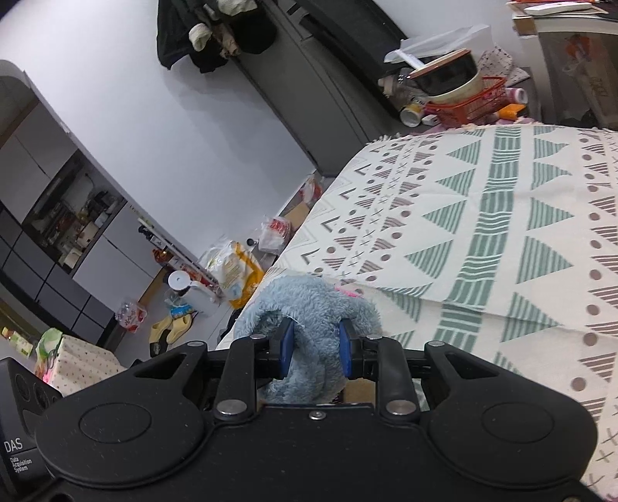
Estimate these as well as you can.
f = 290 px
Work out whether the blanket at (483, 232) or the spot at (387, 183) is the more distant one.
a) the spot at (387, 183)
b) the blanket at (483, 232)

a

closest to cam between the spot at (365, 256) and the spot at (86, 312)?
a) the spot at (86, 312)
b) the spot at (365, 256)

b

Distance from the blanket at (483, 232) to the spot at (330, 20)?
a) 64 cm
b) 123 cm

a

What distance separates the spot at (276, 68) from the camera?
a) 125 cm
b) 179 cm

a

How far is it from the spot at (365, 256) over to the spot at (194, 462)?
a) 100 cm
b) 214 cm
c) 46 cm

c

How far is the spot at (276, 68) to the spot at (86, 312)?
a) 472 cm
b) 282 cm

b

The spot at (330, 20) vs the spot at (285, 58), which is nearer the lens?
a) the spot at (285, 58)
b) the spot at (330, 20)

b

